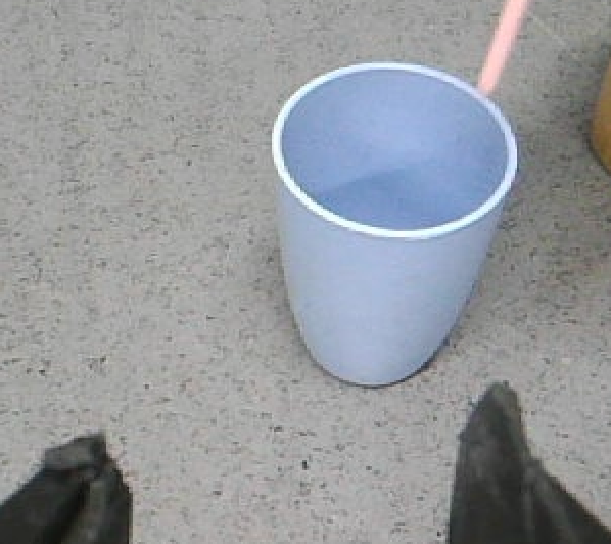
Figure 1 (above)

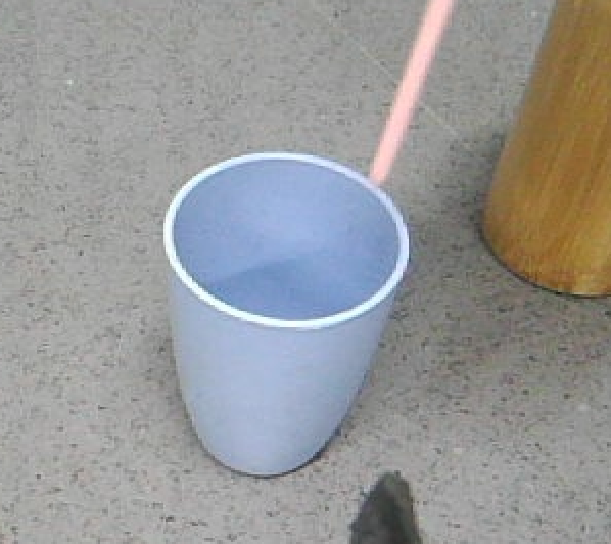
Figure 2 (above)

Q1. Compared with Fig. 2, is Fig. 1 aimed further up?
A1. no

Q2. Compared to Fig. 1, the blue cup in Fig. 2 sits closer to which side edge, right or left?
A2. left

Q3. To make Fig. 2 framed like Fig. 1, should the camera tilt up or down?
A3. down

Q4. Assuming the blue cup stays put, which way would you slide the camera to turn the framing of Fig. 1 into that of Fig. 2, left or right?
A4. right

